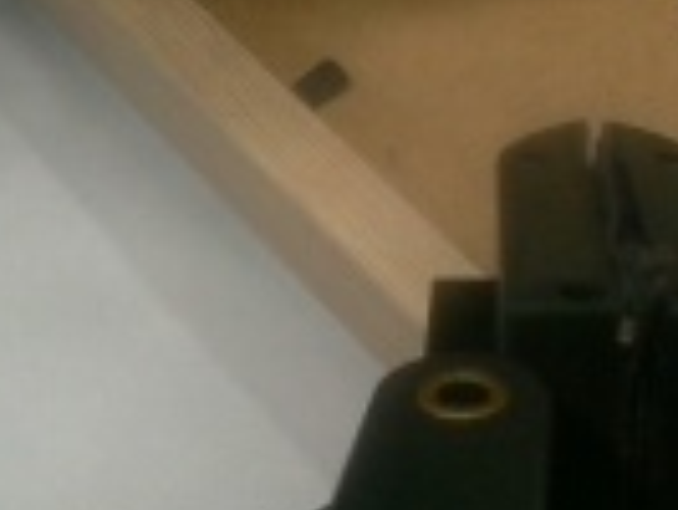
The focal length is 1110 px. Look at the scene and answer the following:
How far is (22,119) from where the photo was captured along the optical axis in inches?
6.60

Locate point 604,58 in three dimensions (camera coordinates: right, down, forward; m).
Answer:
(0.032, -0.024, 0.131)

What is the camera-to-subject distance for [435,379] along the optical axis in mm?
71

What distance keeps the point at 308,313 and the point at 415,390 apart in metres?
0.077

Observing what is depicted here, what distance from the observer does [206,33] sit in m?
0.133

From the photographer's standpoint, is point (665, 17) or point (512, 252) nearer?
point (512, 252)

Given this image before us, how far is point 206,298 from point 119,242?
1.5 cm

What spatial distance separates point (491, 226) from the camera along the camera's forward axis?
12.0cm

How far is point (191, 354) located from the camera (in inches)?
5.75

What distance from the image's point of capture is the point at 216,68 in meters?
0.131

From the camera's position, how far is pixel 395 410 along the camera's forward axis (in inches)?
2.73

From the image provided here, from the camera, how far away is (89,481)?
139 millimetres

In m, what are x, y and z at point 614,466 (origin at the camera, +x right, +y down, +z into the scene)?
(0.019, 0.014, 0.075)

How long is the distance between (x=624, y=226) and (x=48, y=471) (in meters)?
0.086

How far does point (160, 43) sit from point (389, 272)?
4.2cm

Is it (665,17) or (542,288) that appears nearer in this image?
(542,288)

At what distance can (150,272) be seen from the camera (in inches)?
6.01

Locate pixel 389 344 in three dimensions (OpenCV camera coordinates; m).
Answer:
(0.006, 0.010, 0.125)
